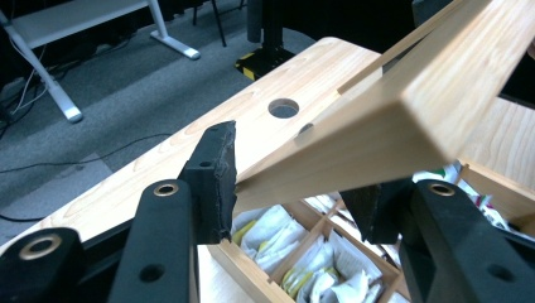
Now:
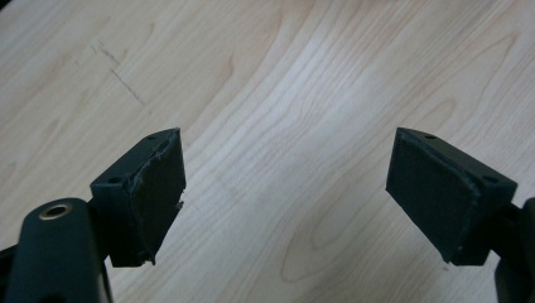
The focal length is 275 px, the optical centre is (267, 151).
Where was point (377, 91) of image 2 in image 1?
out of view
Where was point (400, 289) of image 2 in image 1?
out of view
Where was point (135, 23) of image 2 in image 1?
out of view
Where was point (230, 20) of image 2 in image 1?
out of view
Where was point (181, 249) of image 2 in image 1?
out of view
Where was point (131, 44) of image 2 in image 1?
out of view
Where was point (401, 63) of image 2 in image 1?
out of view
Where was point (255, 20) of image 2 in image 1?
out of view
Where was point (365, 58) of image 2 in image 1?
out of view
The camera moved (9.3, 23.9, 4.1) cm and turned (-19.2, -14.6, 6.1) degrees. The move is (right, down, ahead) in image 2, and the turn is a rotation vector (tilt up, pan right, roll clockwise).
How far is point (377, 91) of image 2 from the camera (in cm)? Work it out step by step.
In image 1: out of view, so can't triangulate
Depth: about 15.4 cm
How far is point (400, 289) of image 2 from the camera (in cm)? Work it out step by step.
In image 1: out of view, so can't triangulate
Depth: about 11.9 cm
